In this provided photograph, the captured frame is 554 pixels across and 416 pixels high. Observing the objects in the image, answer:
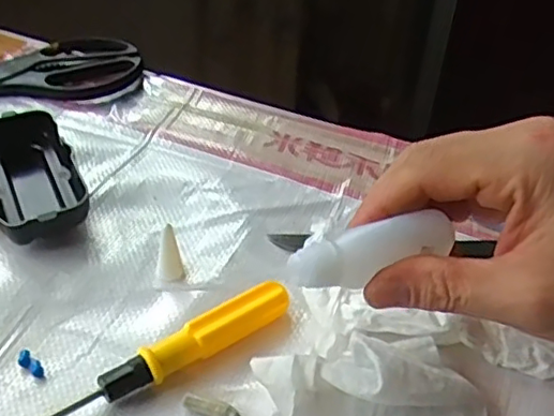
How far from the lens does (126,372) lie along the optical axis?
11.10 inches

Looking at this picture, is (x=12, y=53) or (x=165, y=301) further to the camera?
(x=12, y=53)

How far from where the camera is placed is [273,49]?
178.4 cm

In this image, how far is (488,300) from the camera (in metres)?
0.241

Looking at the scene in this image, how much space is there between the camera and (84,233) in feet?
1.206

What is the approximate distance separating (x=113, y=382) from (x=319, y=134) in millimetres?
247

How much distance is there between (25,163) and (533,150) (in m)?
0.317

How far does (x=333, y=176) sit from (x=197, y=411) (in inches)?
7.58

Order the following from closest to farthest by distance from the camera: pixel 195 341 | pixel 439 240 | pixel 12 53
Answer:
pixel 439 240
pixel 195 341
pixel 12 53

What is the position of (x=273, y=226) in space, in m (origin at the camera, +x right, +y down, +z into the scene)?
(-0.002, 0.011, 0.383)

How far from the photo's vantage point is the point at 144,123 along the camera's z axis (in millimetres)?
460

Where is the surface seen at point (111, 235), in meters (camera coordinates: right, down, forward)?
(-0.095, 0.016, 0.366)

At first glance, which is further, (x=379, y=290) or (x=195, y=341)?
(x=195, y=341)

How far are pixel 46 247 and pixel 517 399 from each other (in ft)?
0.830

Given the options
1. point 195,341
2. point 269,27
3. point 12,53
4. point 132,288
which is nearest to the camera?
point 195,341

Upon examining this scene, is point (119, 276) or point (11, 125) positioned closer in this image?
point (119, 276)

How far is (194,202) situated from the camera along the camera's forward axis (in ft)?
1.300

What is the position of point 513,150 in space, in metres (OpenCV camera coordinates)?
(0.084, -0.020, 0.236)

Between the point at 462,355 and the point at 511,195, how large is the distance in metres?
0.106

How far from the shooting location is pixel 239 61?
1745 millimetres

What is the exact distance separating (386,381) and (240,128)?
0.244 metres

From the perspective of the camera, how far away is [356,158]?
0.441 m

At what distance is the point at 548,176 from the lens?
0.751 ft
